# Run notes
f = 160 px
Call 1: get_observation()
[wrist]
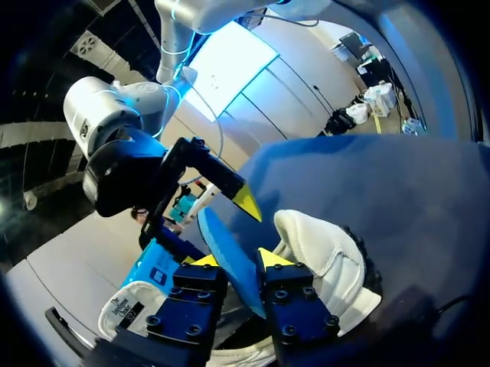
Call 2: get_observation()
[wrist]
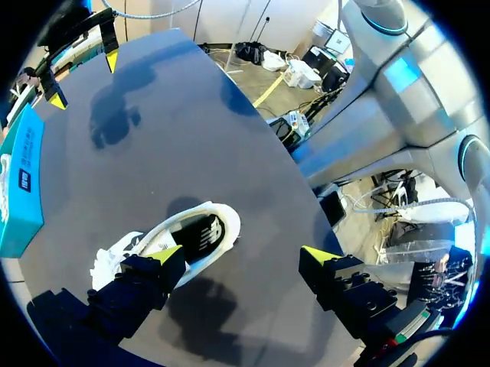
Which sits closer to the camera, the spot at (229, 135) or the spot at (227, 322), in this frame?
the spot at (227, 322)
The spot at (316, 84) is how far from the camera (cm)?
~180.2 cm
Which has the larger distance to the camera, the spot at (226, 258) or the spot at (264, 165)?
the spot at (264, 165)
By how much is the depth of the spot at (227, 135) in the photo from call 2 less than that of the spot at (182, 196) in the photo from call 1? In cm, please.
152.5 cm
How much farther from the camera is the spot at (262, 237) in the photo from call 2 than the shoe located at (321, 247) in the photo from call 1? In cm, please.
22.0 cm
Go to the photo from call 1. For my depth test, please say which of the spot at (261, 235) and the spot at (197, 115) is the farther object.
the spot at (197, 115)
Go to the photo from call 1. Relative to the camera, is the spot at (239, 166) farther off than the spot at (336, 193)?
yep
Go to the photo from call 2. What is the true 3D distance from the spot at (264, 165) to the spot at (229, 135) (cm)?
~10.0 cm
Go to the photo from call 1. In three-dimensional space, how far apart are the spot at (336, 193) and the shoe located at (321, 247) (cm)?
~18.6 cm
